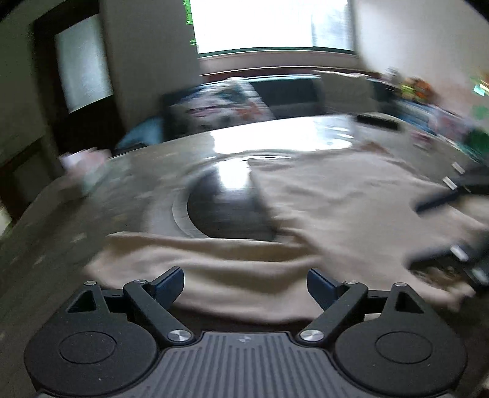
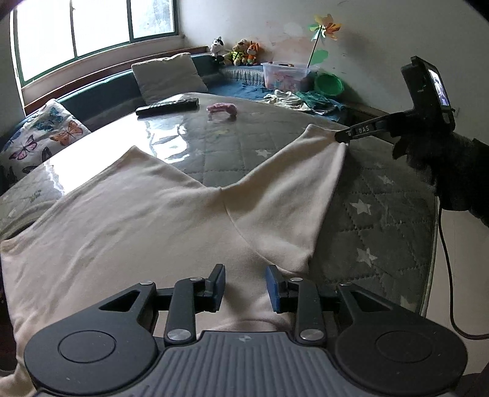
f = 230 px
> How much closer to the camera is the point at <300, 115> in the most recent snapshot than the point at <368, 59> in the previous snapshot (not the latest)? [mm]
1649 mm
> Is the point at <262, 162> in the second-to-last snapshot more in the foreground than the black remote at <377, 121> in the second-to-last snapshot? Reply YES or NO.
YES
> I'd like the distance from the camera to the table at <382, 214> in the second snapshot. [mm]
approx. 229 mm
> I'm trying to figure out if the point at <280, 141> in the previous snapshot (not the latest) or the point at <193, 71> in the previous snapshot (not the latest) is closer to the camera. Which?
the point at <280, 141> in the previous snapshot (not the latest)
